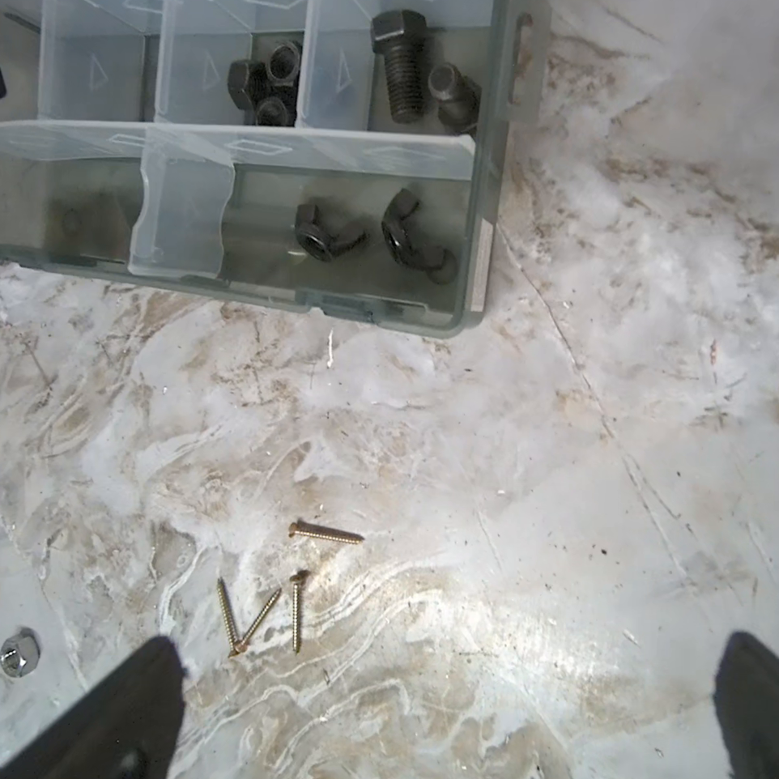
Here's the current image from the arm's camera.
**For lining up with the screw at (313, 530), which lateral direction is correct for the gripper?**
left

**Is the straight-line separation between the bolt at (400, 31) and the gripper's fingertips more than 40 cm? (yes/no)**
no

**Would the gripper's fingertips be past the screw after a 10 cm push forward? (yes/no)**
no

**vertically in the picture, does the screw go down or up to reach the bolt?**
up

